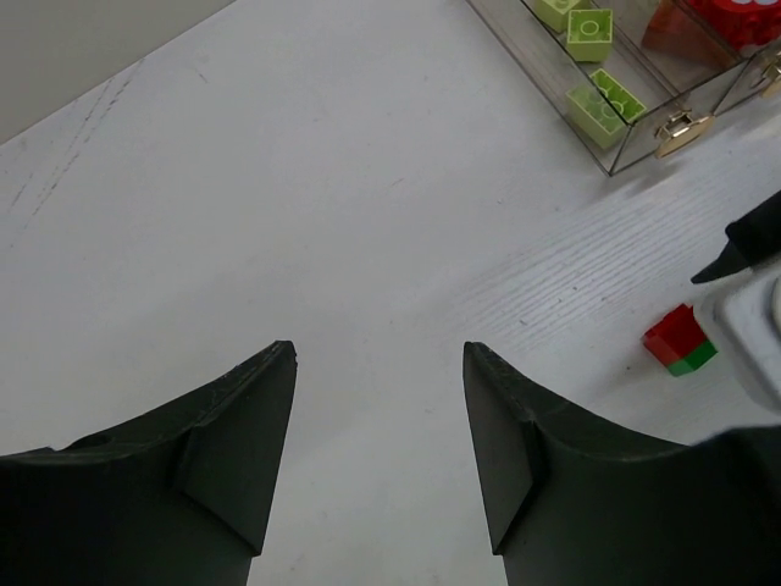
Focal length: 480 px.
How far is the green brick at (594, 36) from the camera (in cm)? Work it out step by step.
Physical span ≈ 3.2 cm
Endpoints: (568, 36), (611, 36)
Apparent span = 611 − 568 = 43 px
Distance = focal length × physical span / apparent span = 480 × 3.2 / 43 = 35.7 cm
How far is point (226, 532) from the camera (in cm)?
9.2
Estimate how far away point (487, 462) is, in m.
0.11
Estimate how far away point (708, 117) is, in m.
0.30
